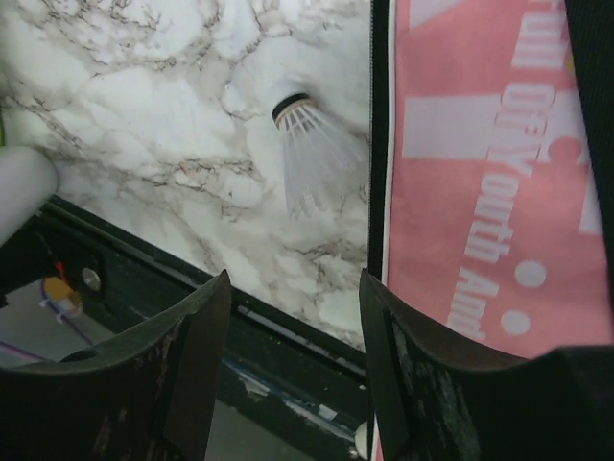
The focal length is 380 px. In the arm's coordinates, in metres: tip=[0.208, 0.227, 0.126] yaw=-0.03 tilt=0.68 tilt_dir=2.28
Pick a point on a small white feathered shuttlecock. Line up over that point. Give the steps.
Small white feathered shuttlecock: pixel (324, 158)
Going straight down, the gripper lands at: (383, 203)
Error right in the image ≈ -0.040 m
Error up in the image ≈ 0.026 m
Image right, in the arm's axes = (cos(yaw), sin(yaw)) = (cos(-0.03), sin(-0.03)) = (1.000, -0.030)
Image up, in the arm's axes = (-sin(yaw), cos(yaw)) = (0.030, 1.000)
Move = error right × image right + error up × image up = -0.040 × (1.000, -0.030) + 0.026 × (0.030, 1.000) = (-0.039, 0.027) m
Goal = tip + move = (0.208, 0.227) + (-0.039, 0.027) = (0.169, 0.254) m
Distance to move = √((-0.039)² + 0.027²) = 0.047 m
Lined up before the move (within 0.02 m)? 0.047 ≥ 0.02, so no
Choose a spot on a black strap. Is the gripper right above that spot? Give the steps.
Black strap: pixel (589, 16)
Going straight down, the gripper lands at: (383, 203)
Error right in the image ≈ 0.085 m
Error up in the image ≈ 0.095 m
Image right, in the arm's axes = (cos(yaw), sin(yaw)) = (cos(-0.03), sin(-0.03)) = (1.000, -0.030)
Image up, in the arm's axes = (-sin(yaw), cos(yaw)) = (0.030, 1.000)
Move = error right × image right + error up × image up = 0.085 × (1.000, -0.030) + 0.095 × (0.030, 1.000) = (0.088, 0.092) m
Goal = tip + move = (0.208, 0.227) + (0.088, 0.092) = (0.296, 0.319) m
Distance to move = √(0.088² + 0.092²) = 0.127 m
Lined up (within 0.02 m)? 0.127 ≥ 0.02, so no
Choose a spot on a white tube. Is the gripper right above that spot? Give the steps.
White tube: pixel (29, 177)
Going straight down, the gripper lands at: (383, 203)
Error right in the image ≈ -0.347 m
Error up in the image ≈ -0.010 m (measured in the arm's xy plane; from this camera angle, the point appears above the landing spot)
Image right, in the arm's axes = (cos(yaw), sin(yaw)) = (cos(-0.03), sin(-0.03)) = (1.000, -0.030)
Image up, in the arm's axes = (-sin(yaw), cos(yaw)) = (0.030, 1.000)
Move = error right × image right + error up × image up = -0.347 × (1.000, -0.030) + (-0.010) × (0.030, 1.000) = (-0.347, 0.000) m
Goal = tip + move = (0.208, 0.227) + (-0.347, 0.000) = (-0.139, 0.227) m
Distance to move = √((-0.347)² + 0.000²) = 0.347 m
Lined up (within 0.02 m)? 0.347 ≥ 0.02, so no
